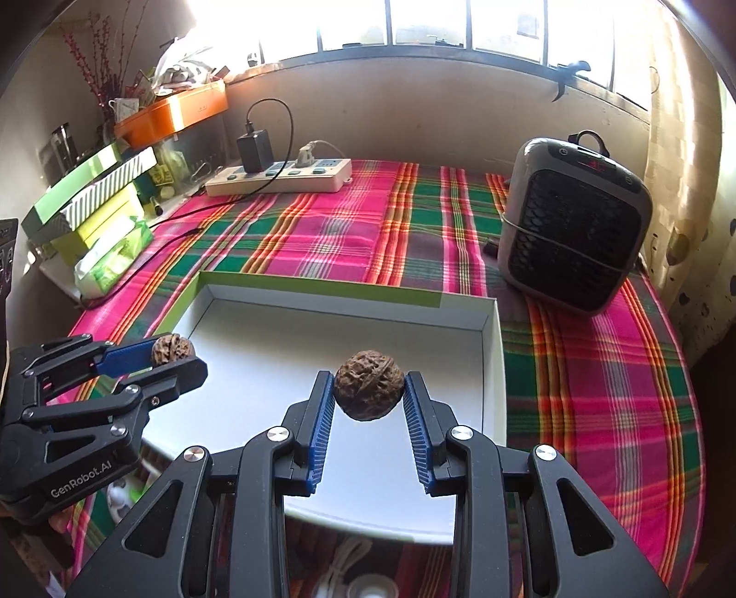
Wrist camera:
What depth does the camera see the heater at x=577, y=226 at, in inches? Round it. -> 6 inches.
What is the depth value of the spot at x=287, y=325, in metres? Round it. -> 0.21 metres.
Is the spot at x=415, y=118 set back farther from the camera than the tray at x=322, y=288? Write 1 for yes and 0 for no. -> 1
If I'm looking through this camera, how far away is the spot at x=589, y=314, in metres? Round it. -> 0.18 metres.
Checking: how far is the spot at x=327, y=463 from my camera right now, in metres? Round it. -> 0.15 metres.
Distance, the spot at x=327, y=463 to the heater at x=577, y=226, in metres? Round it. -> 0.22 metres.
